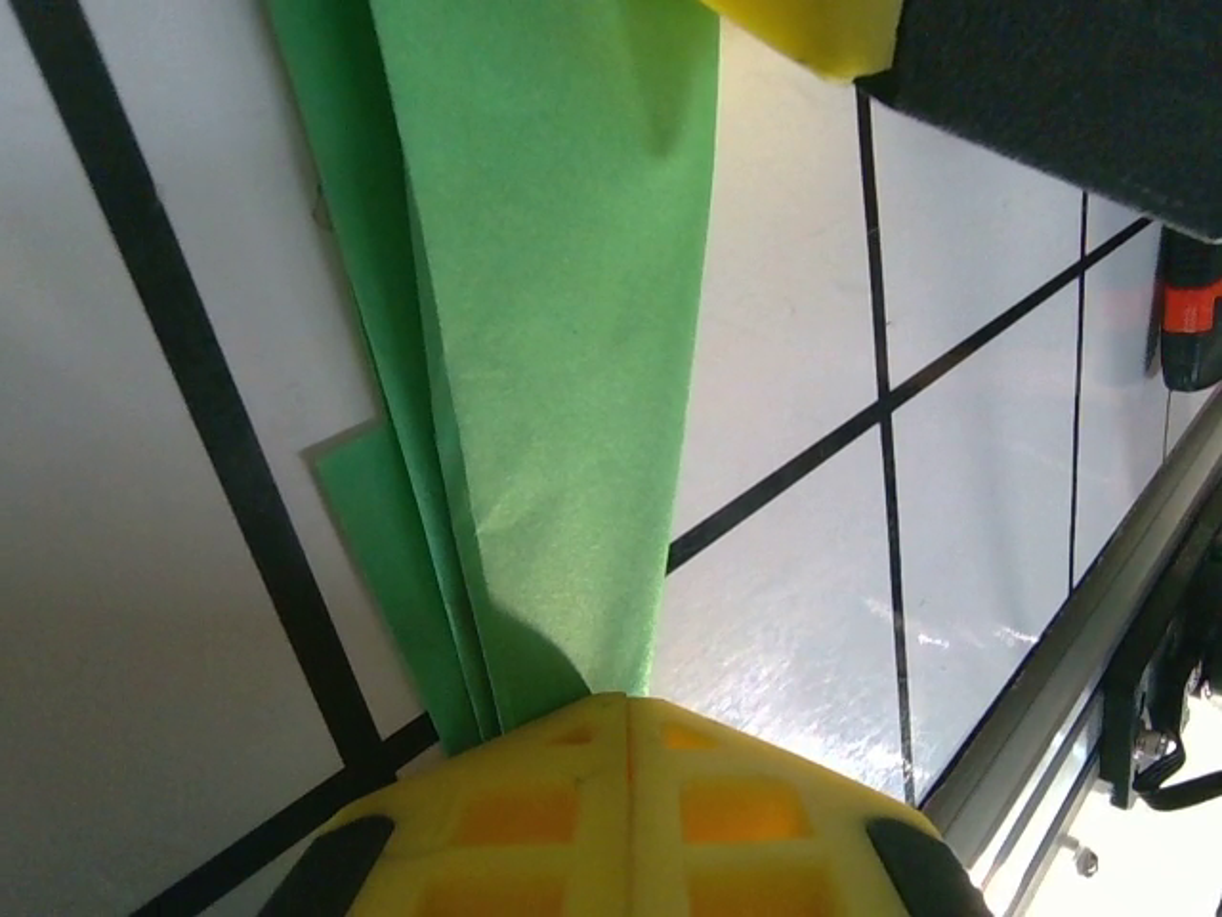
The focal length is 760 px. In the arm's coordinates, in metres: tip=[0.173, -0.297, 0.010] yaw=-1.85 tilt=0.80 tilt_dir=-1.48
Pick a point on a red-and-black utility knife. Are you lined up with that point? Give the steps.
Red-and-black utility knife: pixel (1190, 266)
Going straight down, the gripper lands at: (602, 728)
Error right in the image ≈ 0.232 m
Error up in the image ≈ 0.066 m
Image right, in the arm's axes = (cos(yaw), sin(yaw)) = (cos(-1.85), sin(-1.85)) = (-0.276, -0.961)
Image up, in the arm's axes = (-sin(yaw), cos(yaw)) = (0.961, -0.276)
Move = error right × image right + error up × image up = 0.232 × (-0.276, -0.961) + 0.066 × (0.961, -0.276) = (-0.001, -0.241) m
Goal = tip + move = (0.173, -0.297) + (-0.001, -0.241) = (0.172, -0.538) m
Length of the move = √((-0.001)² + (-0.241)²) = 0.241 m
Lined up (within 0.02 m)? 0.241 ≥ 0.02, so no
